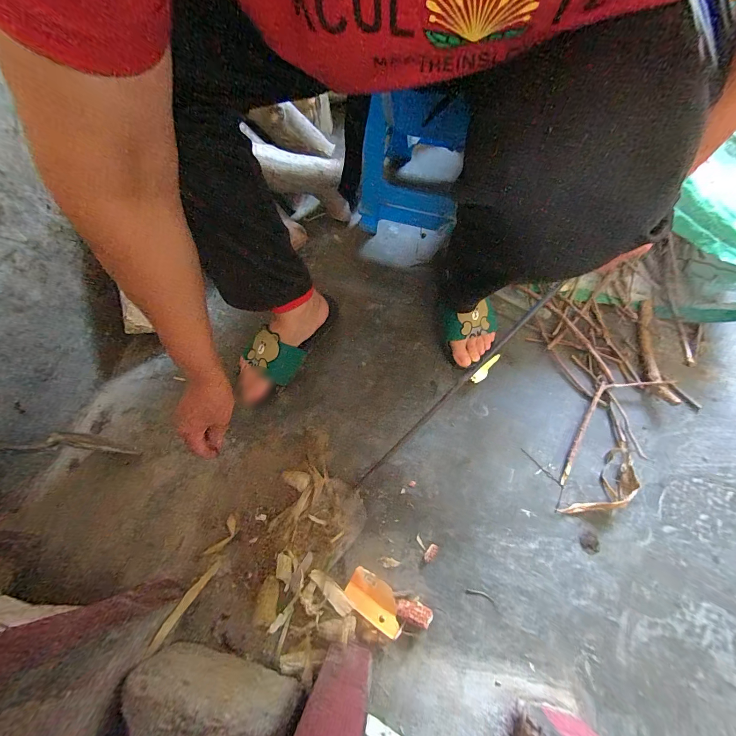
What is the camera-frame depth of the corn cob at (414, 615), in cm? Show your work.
Edges: (396, 606), (433, 620)
Real size across the view ≈ 5.1 cm
Apparent size = √((433 − 396)² + (620 − 606)²) = 40 px
Focal length ≈ 330 px
Depth = focal length × real size / apparent size = 330 × 5.1 / 40 = 42.1 cm
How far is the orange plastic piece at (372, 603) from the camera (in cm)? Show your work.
Edges: (346, 584), (401, 630)
Real size across the view ≈ 9.5 cm
Apparent size = √((401 − 346)² + (630 − 584)²) = 72 px
Depth = focal length × real size / apparent size = 330 × 9.5 / 72 = 43.5 cm
